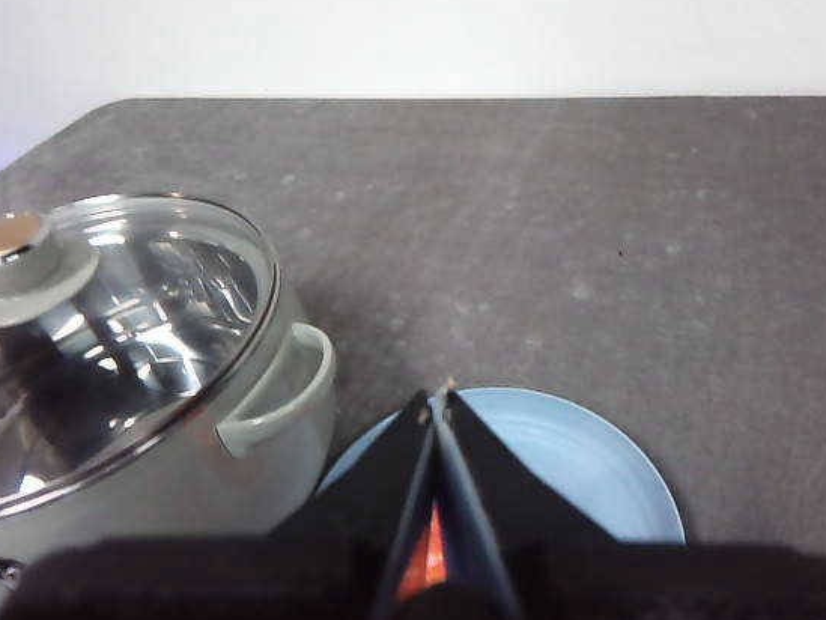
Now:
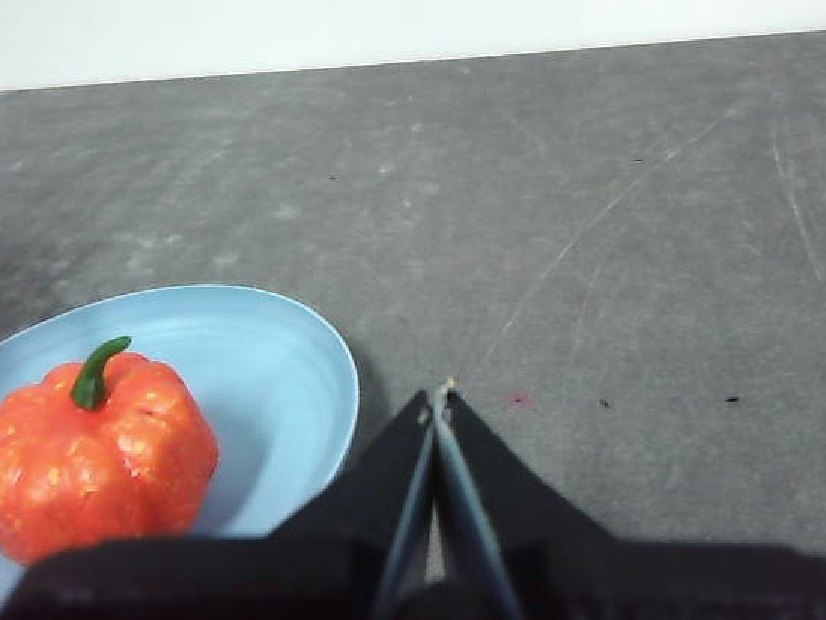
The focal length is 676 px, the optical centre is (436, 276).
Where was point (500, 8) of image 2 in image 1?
[799, 49]
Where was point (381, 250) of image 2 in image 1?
[678, 356]
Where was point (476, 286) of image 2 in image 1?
[777, 421]
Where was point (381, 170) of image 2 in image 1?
[669, 250]
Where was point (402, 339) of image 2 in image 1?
[707, 470]
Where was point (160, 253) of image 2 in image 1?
[475, 323]
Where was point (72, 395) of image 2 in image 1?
hidden
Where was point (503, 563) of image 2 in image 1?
on the gripper
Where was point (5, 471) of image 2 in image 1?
hidden
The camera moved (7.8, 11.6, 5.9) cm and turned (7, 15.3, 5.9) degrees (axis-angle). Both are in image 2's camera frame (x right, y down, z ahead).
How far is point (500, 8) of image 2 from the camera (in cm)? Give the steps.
Match in image 1: (799, 49)
Lens distortion: small
Corrected for the turn = (799, 49) rotated by (-7, -15.3, -5.9) degrees = (566, 131)
Shift in y = 131 - 8 = 123 px
Pixels from centre = 131 - 276 = -145 px
Depth = (focal length * move down - pixels from centre * move ahead) / shift = (676 * 11.6 - (-145) * 5.9) / 123 = (7841.6 - (-855.5)) / 123 = 8697.1 / 123 = 70.7 cm
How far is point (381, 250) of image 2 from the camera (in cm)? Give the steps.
Match in image 1: (678, 356)
Lens distortion: small
Corrected for the turn = (678, 356) rotated by (-7, -15.3, -5.9) degrees = (501, 419)
Shift in y = 419 - 250 = 169 px
Pixels from centre = 419 - 276 = 143 px
Depth = (focal length * move down - pixels from centre * move ahead) / shift = (676 * 11.6 - 143 * 5.9) / 169 = (7841.6 - 843.7) / 169 = 6997.9 / 169 = 41.4 cm
